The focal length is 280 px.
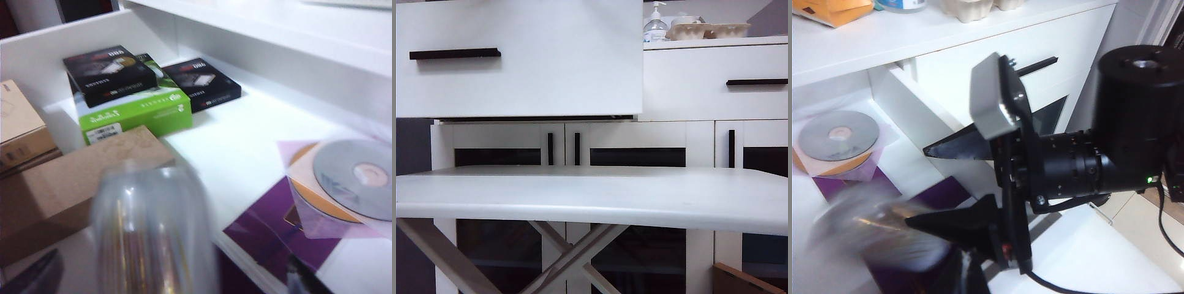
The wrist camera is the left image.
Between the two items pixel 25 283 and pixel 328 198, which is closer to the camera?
pixel 25 283

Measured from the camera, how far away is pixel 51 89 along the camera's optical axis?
0.456 meters

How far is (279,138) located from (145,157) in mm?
176

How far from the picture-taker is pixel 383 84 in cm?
31.7

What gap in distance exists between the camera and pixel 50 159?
32.9 cm

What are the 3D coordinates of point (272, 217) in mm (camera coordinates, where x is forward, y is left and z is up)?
(277, -72, -70)

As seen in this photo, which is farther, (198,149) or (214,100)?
(214,100)

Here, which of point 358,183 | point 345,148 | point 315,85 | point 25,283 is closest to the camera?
point 25,283

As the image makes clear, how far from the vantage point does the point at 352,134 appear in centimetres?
36.0

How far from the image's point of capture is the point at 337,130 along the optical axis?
0.371 meters

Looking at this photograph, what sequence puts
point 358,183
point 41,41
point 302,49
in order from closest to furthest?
1. point 302,49
2. point 358,183
3. point 41,41

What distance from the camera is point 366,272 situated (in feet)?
0.758

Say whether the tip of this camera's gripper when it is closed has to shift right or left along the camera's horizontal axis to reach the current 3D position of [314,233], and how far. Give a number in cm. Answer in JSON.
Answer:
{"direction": "right", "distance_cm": 11.6}

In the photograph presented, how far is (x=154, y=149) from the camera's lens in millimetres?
319

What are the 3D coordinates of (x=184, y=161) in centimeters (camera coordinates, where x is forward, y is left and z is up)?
(34.7, 1.9, -2.0)

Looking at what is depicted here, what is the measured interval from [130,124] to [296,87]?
0.794ft

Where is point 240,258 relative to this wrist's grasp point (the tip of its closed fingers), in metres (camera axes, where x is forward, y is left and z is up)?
(0.146, -0.045, -0.060)

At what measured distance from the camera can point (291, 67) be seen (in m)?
0.397

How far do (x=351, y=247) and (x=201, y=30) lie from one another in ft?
1.337

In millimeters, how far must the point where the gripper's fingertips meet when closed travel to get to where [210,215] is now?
189

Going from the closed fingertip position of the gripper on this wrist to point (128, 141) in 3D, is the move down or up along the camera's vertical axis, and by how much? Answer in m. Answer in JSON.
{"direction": "up", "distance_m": 0.043}

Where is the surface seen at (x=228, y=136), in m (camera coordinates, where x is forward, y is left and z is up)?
(0.383, -0.040, 0.013)

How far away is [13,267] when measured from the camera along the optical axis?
254 millimetres

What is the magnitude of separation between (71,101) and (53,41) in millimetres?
96

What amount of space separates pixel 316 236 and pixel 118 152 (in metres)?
0.223

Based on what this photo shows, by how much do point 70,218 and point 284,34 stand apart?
26.8 centimetres

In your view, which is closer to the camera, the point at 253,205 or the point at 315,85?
the point at 253,205
